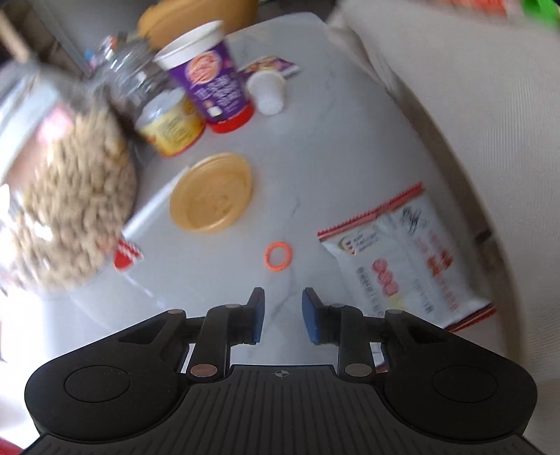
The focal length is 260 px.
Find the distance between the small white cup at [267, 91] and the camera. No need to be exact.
Maybe 11 inches.
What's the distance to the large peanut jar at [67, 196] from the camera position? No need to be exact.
Estimated at 8 inches.
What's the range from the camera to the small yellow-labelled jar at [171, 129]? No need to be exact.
It's roughly 11 inches from the lens.
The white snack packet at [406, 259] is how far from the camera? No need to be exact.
6 inches or so.
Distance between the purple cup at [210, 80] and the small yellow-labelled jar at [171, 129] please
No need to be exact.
Straight line: 3 inches.
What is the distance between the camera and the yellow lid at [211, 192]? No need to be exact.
About 10 inches.
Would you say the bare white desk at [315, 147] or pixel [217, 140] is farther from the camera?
Probably pixel [217, 140].
